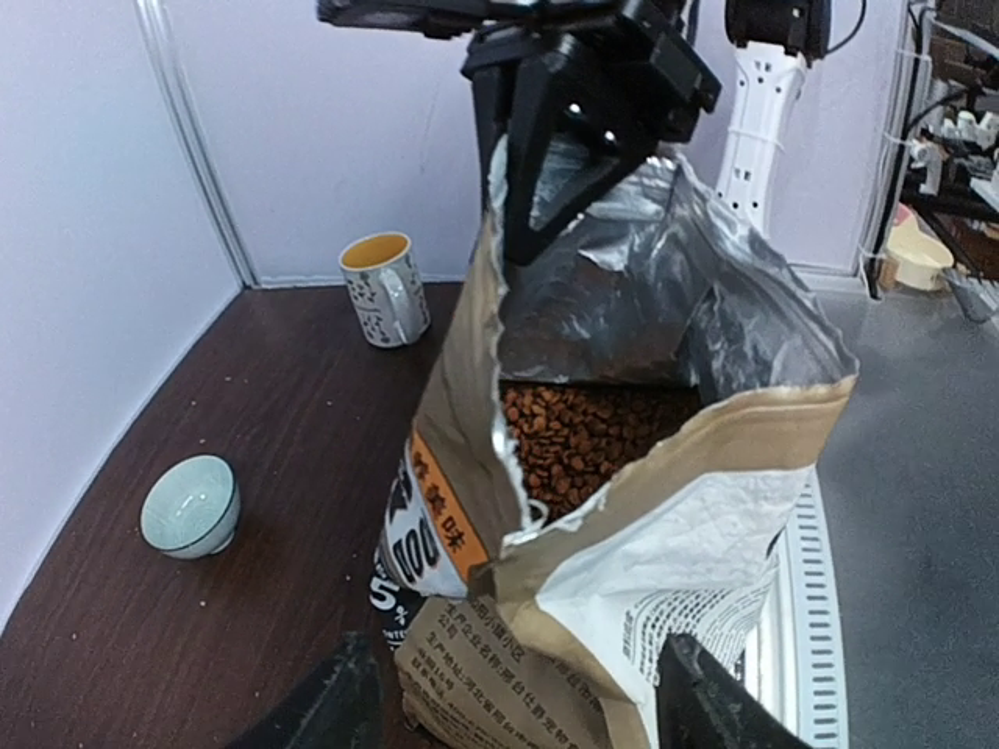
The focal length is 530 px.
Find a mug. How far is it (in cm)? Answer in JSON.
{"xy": [394, 287], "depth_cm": 55.6}
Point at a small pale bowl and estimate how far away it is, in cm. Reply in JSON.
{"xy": [192, 506], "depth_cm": 44.9}
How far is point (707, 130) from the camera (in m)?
0.574
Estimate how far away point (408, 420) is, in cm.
54.6
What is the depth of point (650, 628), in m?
0.161
